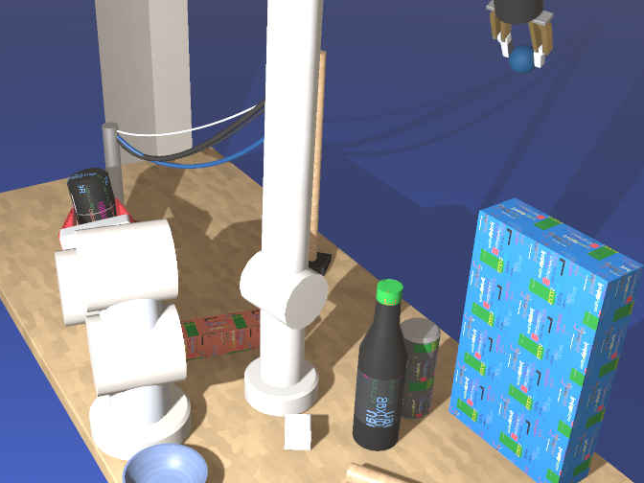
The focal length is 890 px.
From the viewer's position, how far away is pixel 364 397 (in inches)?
42.94

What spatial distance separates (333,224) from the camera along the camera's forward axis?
2853 millimetres

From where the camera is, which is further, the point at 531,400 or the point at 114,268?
the point at 531,400

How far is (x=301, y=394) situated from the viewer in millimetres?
1162

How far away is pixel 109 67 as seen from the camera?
271.4cm

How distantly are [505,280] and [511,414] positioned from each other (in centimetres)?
17.8

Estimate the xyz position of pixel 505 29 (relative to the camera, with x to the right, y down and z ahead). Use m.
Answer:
(0.268, -0.310, 1.303)

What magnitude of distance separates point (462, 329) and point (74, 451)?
1.14 metres

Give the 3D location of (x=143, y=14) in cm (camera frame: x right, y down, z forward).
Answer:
(-48.5, -61.5, 238.6)

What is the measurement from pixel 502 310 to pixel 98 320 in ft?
1.57

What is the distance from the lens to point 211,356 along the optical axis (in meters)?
1.27

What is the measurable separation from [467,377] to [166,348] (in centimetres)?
38.7

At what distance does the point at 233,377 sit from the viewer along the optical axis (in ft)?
4.06

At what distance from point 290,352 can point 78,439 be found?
1.01 meters

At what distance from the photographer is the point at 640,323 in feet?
8.05

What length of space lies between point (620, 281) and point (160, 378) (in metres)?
0.53

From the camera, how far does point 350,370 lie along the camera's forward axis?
49.71 inches

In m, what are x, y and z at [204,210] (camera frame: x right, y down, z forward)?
(-0.220, -0.058, 1.651)

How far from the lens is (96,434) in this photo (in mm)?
1091
